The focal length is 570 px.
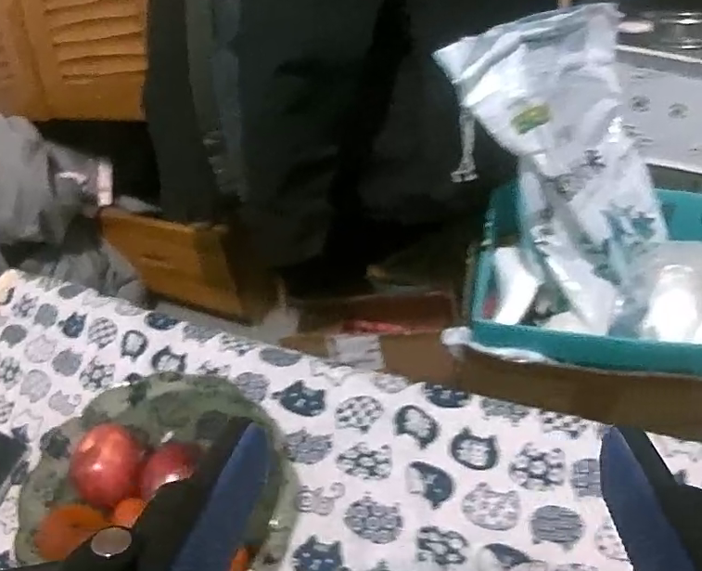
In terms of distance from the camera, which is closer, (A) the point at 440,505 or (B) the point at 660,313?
(A) the point at 440,505

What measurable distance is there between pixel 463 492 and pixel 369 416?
9.7 cm

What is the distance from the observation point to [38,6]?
80.2cm

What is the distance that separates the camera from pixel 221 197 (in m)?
0.78

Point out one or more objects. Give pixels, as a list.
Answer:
- bowl (280, 501)

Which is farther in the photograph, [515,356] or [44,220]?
[44,220]

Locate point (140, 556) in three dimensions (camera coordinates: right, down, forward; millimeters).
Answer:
(-33, 41, 77)

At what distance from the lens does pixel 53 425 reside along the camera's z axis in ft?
1.70

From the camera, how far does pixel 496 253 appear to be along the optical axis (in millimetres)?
678

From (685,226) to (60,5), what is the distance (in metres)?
1.02

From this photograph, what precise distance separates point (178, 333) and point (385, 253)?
1.763ft

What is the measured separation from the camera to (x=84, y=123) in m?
1.07

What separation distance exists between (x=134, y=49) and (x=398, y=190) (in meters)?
0.47

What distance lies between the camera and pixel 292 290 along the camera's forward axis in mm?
1071

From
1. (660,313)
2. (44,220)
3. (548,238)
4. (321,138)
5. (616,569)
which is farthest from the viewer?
(44,220)

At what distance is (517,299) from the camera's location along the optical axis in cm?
62.2

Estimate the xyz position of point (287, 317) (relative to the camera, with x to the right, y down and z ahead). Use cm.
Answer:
(-12.2, 6.2, 109.9)

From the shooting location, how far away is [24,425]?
51.9 centimetres
